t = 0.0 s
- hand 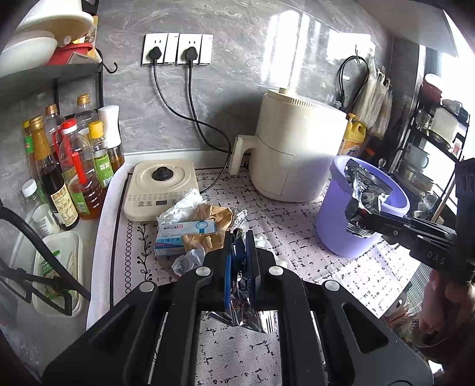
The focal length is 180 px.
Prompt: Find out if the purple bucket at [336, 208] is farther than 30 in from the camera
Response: No.

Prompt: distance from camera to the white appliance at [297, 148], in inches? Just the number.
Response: 14.5

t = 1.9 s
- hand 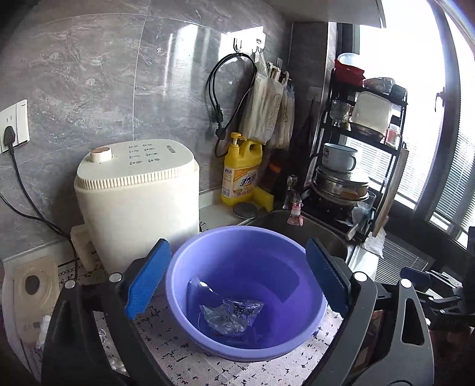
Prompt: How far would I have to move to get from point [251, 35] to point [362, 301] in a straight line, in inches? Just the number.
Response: 26.7

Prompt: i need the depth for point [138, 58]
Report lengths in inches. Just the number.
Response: 10.9

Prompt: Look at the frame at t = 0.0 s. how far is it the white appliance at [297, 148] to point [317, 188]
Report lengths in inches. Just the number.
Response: 5.5

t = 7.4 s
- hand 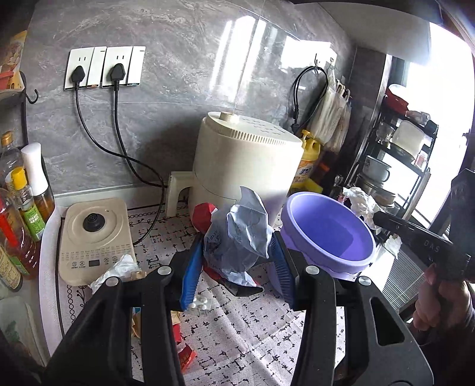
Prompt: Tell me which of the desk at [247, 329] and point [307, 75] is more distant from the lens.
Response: point [307, 75]

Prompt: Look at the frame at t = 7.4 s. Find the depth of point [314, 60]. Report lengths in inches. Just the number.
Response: 19.5

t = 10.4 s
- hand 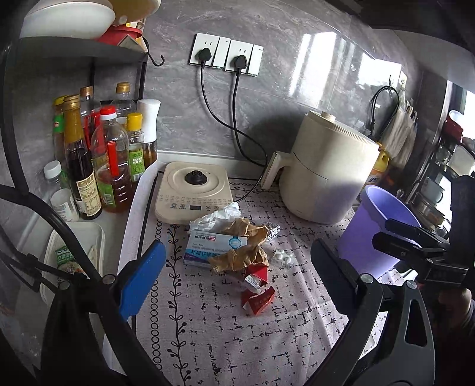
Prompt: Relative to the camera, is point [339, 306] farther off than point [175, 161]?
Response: No.

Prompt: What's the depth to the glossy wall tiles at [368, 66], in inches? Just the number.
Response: 15.9

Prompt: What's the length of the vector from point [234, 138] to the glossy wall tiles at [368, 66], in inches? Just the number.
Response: 22.5

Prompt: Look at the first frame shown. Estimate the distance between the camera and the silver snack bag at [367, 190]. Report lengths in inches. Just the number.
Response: 7.1

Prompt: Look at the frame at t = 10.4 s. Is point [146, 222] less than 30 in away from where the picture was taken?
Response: Yes.

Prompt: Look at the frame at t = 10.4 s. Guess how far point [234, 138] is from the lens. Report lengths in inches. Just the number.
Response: 20.2

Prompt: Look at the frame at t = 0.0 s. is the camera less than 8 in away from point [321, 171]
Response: No.

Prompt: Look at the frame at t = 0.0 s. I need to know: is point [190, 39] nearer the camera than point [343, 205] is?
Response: No.

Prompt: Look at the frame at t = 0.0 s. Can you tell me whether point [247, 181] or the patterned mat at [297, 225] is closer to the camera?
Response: patterned mat at [297, 225]

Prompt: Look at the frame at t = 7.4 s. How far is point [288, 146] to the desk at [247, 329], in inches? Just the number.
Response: 12.9

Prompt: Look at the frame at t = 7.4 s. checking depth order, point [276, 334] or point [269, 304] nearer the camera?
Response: point [276, 334]

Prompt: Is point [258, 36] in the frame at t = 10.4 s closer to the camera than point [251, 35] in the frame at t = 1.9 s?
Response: Yes.

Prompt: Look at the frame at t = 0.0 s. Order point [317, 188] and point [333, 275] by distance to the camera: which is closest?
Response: point [333, 275]

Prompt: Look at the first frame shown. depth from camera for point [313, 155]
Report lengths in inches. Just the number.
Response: 14.8

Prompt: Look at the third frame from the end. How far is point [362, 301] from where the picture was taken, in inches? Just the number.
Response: 2.0

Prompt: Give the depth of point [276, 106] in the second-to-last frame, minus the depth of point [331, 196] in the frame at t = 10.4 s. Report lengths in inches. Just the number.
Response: 5.6

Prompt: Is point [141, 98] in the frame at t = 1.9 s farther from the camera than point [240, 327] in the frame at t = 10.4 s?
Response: Yes.

